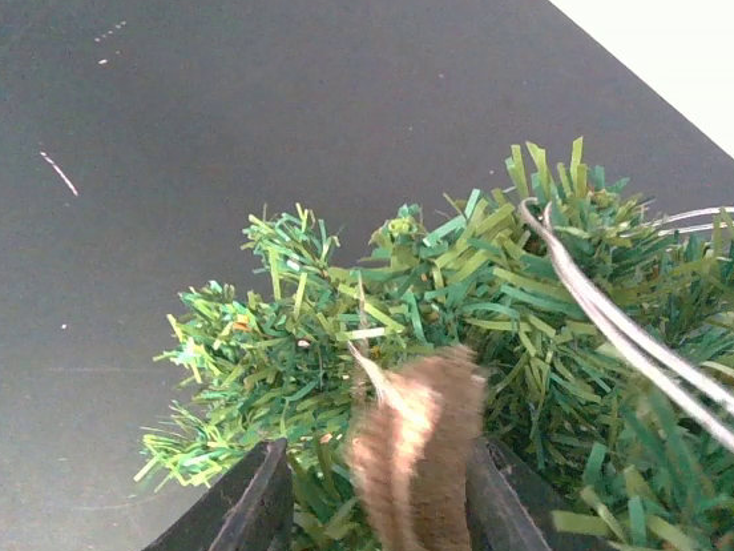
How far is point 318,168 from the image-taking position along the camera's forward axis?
0.438m

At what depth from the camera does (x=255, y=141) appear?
430mm

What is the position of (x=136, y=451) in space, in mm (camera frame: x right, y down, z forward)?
(-155, 118, 345)

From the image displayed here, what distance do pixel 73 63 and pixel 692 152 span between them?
1.985ft

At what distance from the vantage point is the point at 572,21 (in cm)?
56.8

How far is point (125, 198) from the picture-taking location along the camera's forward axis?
1.277 ft

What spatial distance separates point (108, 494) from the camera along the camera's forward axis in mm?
333

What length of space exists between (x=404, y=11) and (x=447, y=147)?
5.86 inches

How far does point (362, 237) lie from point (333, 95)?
134 mm

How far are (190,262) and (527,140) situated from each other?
1.091 ft

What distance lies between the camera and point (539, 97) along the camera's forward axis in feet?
1.723

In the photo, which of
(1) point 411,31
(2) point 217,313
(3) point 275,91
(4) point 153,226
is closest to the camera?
(2) point 217,313

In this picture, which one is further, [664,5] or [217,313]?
[664,5]

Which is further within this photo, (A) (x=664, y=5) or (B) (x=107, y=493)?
(A) (x=664, y=5)

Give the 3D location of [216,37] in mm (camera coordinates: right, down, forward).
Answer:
(-130, -204, 448)

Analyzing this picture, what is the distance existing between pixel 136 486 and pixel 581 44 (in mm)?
591

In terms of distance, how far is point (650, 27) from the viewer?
53.3cm

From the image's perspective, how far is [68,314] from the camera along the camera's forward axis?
357mm

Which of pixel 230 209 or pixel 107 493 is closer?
pixel 107 493

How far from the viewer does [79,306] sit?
36.1 cm

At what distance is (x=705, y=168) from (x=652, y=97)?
0.314 feet

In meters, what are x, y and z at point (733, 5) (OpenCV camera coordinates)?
(0.337, -0.248, 0.478)

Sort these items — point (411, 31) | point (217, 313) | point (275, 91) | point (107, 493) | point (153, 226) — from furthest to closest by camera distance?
point (411, 31), point (275, 91), point (153, 226), point (107, 493), point (217, 313)
